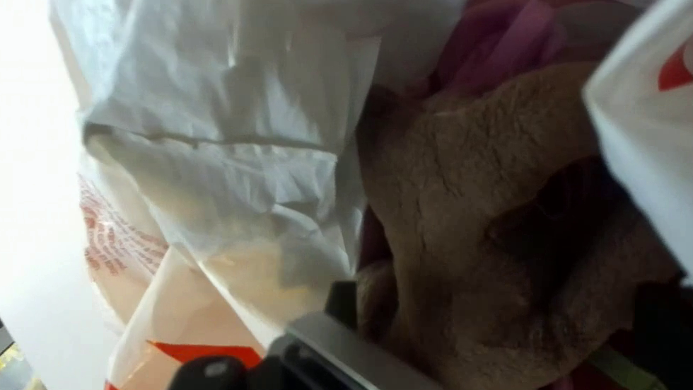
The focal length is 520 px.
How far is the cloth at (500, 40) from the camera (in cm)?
17.3
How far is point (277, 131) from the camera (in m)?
0.14
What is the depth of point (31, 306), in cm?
32.7
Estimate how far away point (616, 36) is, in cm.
16.8
